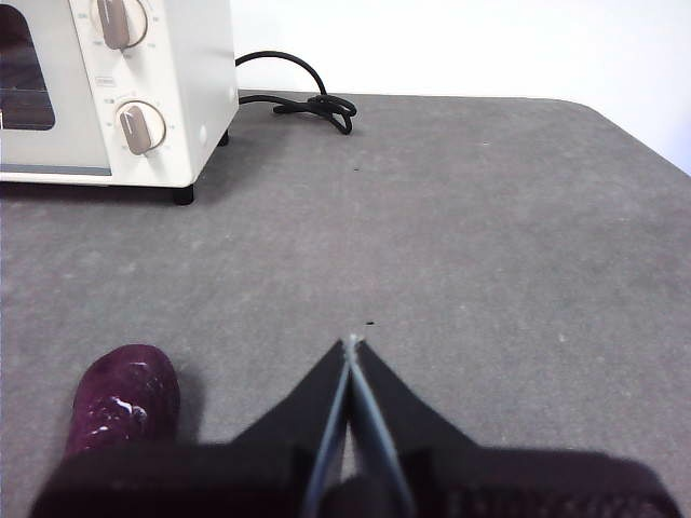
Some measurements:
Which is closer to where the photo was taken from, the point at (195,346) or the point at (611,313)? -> point at (195,346)
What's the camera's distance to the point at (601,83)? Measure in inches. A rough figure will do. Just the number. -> 30
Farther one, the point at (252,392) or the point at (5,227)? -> point at (5,227)
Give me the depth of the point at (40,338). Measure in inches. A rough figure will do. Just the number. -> 12
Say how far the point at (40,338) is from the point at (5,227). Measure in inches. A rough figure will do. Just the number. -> 6
